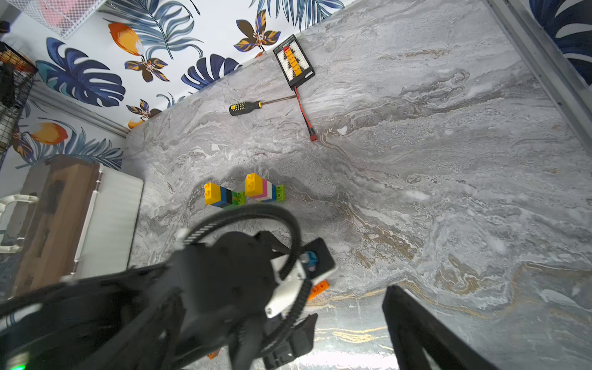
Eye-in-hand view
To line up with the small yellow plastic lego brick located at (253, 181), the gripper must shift left.
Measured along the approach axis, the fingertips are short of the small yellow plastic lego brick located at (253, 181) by 279mm.
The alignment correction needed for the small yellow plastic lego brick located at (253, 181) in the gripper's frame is 64mm to the left and 84mm down.
